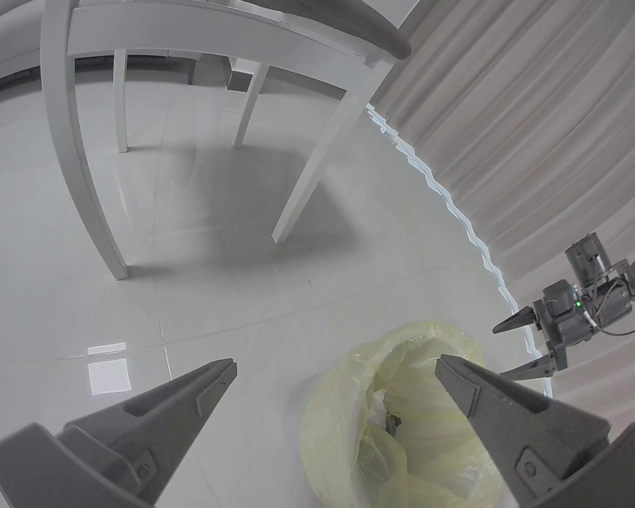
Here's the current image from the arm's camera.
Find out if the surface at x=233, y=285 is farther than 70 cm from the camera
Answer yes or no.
No
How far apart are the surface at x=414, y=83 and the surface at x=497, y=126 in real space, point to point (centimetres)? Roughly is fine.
74
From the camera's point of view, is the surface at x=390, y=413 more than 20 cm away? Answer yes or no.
Yes
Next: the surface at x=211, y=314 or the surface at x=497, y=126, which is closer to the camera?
surface at x=211, y=314
